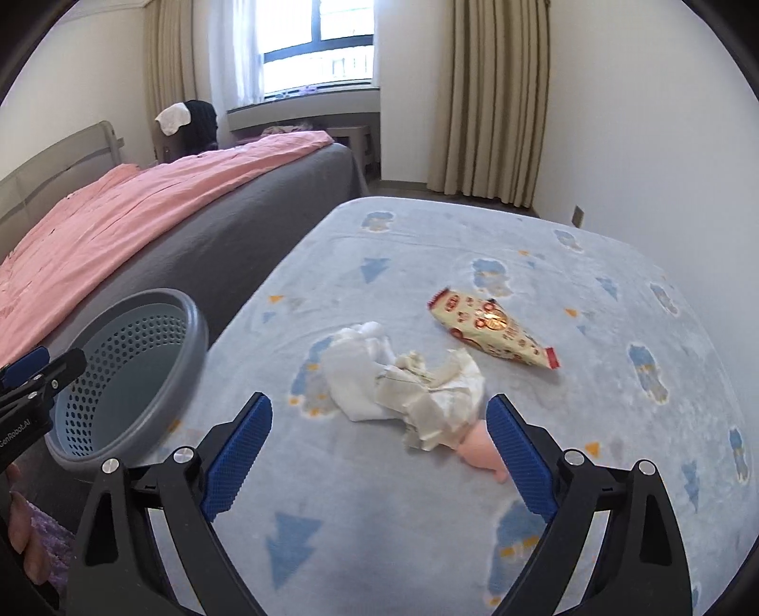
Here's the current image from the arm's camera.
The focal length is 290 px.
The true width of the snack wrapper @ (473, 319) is 3.9 cm.
